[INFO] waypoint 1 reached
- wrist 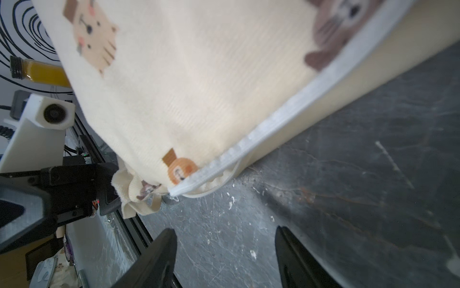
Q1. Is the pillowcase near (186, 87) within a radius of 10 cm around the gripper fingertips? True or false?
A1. true

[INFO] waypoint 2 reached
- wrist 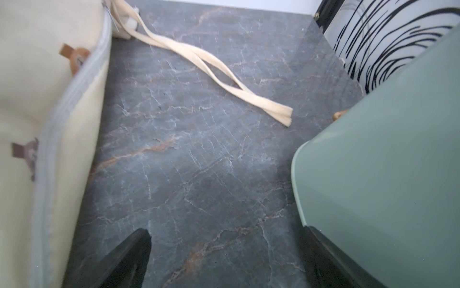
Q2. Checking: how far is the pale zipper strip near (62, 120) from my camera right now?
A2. 11.9 cm

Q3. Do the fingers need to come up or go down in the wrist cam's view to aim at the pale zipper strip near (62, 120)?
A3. up

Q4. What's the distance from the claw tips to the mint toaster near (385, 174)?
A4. 8.7 cm

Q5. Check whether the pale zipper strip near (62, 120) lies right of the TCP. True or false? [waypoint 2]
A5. false

